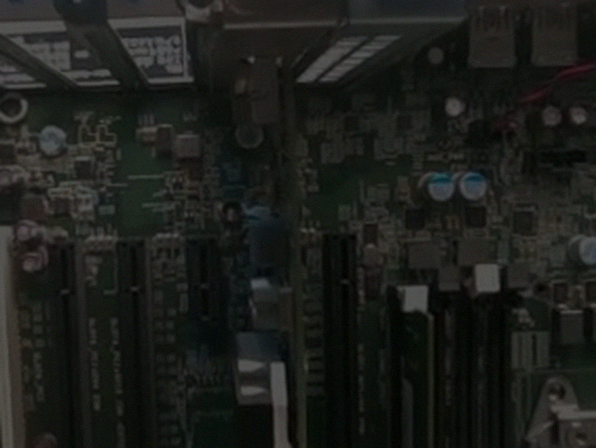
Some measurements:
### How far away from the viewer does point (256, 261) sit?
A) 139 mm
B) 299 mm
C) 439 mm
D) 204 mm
D

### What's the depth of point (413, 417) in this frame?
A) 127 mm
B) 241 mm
B

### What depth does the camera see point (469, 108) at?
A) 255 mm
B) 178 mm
A

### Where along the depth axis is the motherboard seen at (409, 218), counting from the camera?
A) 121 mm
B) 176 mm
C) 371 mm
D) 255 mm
D

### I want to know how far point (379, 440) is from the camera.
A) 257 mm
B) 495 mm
A

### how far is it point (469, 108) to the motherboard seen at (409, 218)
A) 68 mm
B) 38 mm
B

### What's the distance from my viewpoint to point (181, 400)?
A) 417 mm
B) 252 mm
B

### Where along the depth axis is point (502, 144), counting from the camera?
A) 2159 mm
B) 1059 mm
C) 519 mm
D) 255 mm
D

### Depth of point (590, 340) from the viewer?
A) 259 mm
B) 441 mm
A

